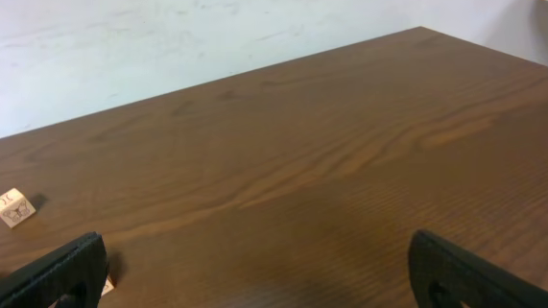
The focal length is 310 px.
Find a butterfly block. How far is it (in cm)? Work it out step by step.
Pixel: (12, 208)
Edge pixels: (2, 195), (23, 220)
Apparent span = √((23 − 2)² + (220 − 195)²) = 33 px
Real span ≈ 3.8 cm
Distance from the camera = focal length × real span ÷ apparent span = 310 × 3.8 ÷ 33 = 35.7 cm
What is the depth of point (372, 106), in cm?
45.1
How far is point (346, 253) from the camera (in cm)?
27.0
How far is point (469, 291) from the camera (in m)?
0.067
